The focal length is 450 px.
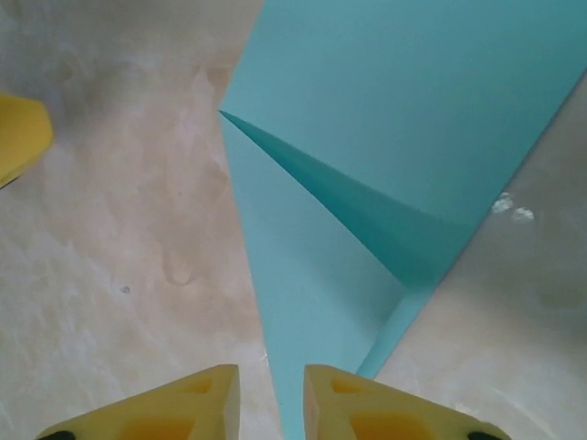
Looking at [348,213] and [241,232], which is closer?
[348,213]

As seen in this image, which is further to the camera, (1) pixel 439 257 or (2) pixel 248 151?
(2) pixel 248 151

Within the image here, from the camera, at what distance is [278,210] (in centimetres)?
15.6

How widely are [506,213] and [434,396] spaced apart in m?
0.057

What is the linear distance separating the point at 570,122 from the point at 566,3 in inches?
1.16

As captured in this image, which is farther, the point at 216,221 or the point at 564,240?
the point at 216,221

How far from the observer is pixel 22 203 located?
0.779ft

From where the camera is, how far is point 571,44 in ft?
0.369

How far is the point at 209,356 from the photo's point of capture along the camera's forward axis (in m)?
0.175

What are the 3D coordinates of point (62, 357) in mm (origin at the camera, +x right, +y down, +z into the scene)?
(-120, 72, 225)

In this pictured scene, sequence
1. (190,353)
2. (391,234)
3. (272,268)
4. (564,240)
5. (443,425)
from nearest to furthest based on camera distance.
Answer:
(443,425)
(564,240)
(391,234)
(272,268)
(190,353)

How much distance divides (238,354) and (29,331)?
145mm

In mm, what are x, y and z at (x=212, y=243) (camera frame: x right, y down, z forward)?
(-32, 9, 172)

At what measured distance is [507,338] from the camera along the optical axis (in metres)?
0.123

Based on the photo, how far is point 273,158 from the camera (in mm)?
157

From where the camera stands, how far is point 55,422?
23.0 centimetres

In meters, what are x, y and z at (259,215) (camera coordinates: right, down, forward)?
(-0.012, -0.002, 0.161)

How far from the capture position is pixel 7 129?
140 millimetres

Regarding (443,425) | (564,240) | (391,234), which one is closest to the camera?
(443,425)

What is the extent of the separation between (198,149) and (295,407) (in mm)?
102

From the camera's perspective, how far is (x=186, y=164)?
17.7 cm

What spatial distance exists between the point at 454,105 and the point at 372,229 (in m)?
0.043

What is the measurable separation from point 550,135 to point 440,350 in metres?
0.066
